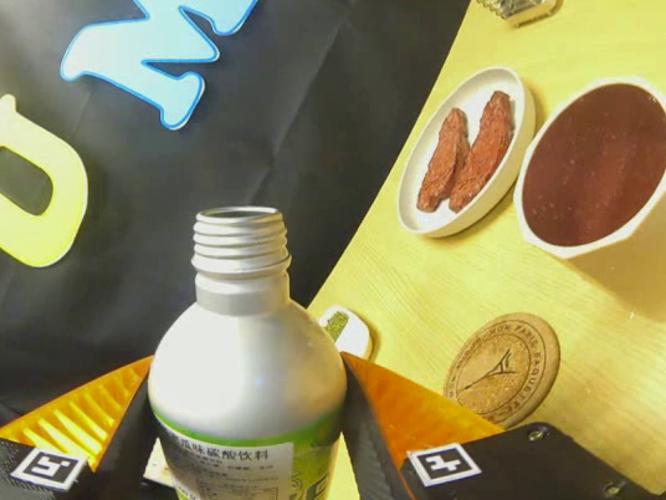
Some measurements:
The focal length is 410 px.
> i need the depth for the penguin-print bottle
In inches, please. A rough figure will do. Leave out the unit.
Not visible
> Can you tell how far the white oval plate is from the camera, in inches? A rough figure will do. Leave out the unit.
17
> What's the distance from my viewpoint to the silver bottle, in inches? A rough figure will do. Leave out the unit.
4
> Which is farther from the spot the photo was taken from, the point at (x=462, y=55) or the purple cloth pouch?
Not in frame
